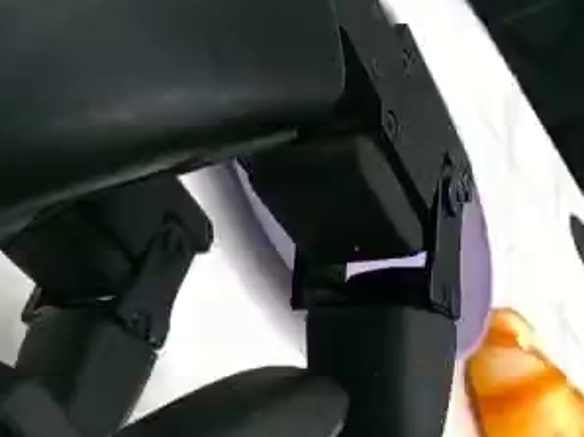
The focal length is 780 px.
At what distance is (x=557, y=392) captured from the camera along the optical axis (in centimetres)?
37.3

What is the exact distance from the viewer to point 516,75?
93.4cm

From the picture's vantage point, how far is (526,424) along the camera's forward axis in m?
0.365

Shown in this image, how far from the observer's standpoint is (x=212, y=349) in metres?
0.250

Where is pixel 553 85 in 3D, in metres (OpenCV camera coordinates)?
(0.313, -0.160, 0.927)

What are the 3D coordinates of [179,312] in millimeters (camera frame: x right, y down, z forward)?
(-35, 30, 243)

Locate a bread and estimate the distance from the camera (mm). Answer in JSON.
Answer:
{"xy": [532, 410], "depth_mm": 366}

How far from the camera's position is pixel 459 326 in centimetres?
35.5

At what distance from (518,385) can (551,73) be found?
63.5 cm

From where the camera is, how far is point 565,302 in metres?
0.571

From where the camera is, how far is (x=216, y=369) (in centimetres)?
24.8

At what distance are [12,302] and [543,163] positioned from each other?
53.4 cm

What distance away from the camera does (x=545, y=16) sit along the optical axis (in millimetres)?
884
